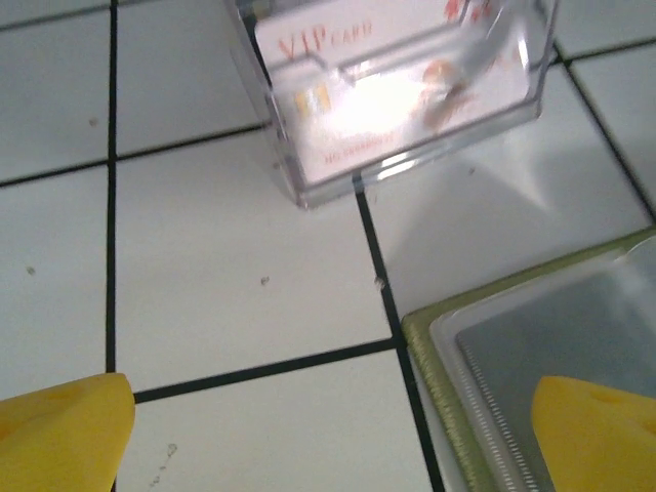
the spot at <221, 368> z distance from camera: 137 millimeters.
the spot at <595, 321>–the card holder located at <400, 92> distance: 97 millimeters.
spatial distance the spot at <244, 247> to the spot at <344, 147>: 52 millimeters.
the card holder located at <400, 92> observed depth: 141 millimeters.
